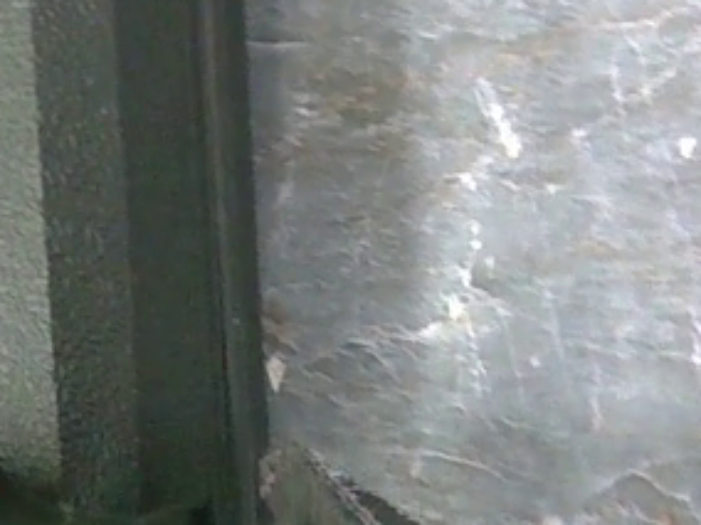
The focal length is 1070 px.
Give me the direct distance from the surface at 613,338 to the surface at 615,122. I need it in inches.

That's roughly 1.3 inches.

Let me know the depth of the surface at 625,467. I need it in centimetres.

Somewhere near 18.1 centimetres.

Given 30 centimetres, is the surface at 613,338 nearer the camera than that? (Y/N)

Y

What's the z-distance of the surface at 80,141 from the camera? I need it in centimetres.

Somewhere near 13.4 centimetres.

